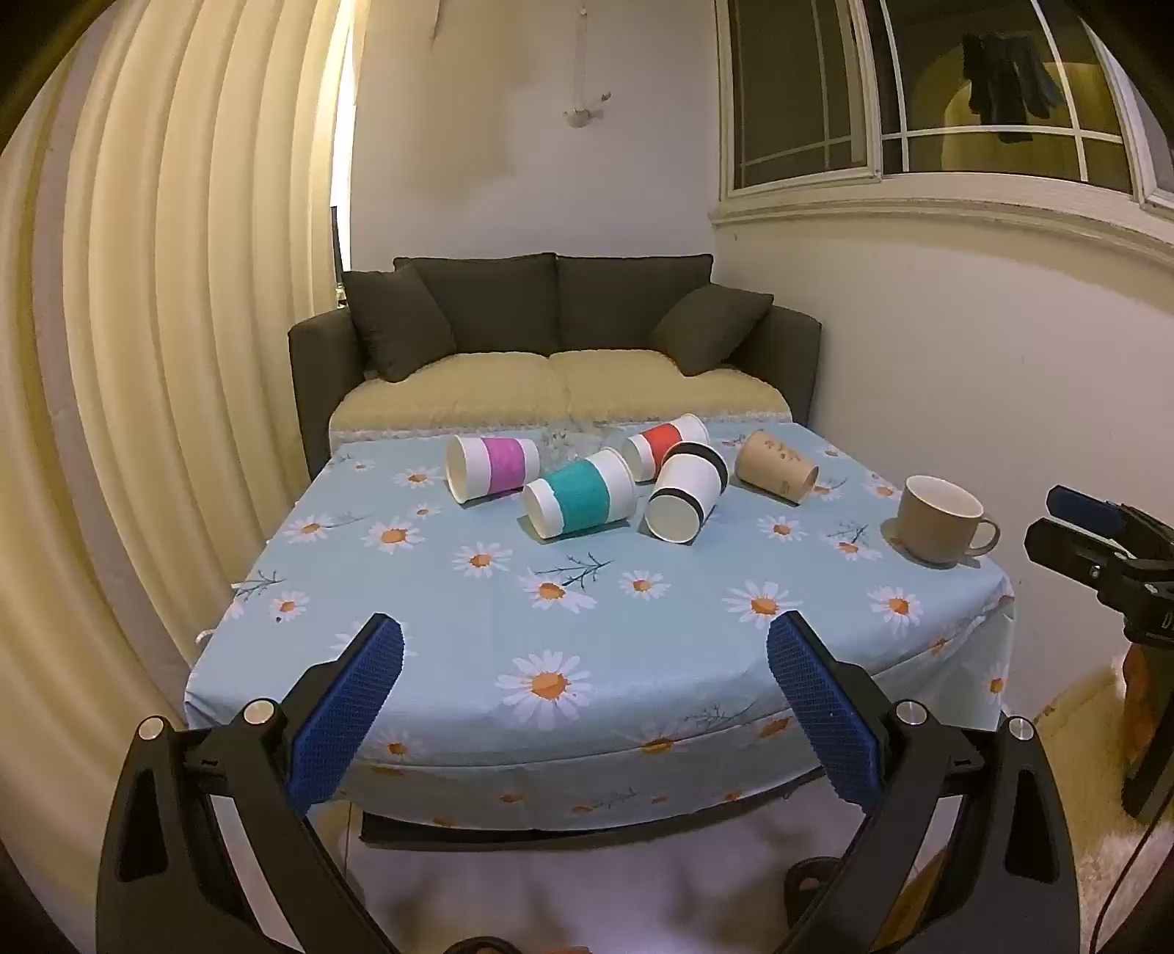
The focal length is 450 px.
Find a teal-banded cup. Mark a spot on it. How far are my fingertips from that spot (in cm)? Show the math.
Where the fingertips would meet: at (589, 609), depth: about 13.1 cm
Teal-banded cup: at (593, 492), depth: about 41.3 cm
Ahead = object depth - fingertip depth = 41.3 - 13.1 = 28.2 cm
Right of the fingertips: about 0.3 cm
Down from the fingertips: about -3.4 cm
Straight-line distance = sqrt(ahead^2 + right^2 + down^2) = sqrt(28.2^2 + 0.3^2 + (-3.4)^2) = 28.4 cm
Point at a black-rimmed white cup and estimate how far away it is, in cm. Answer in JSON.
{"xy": [695, 475], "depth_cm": 42.5}
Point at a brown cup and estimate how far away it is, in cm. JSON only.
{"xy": [768, 465], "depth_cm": 49.5}
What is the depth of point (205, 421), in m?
0.71
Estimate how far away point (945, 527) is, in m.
0.35
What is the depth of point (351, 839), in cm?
43.2
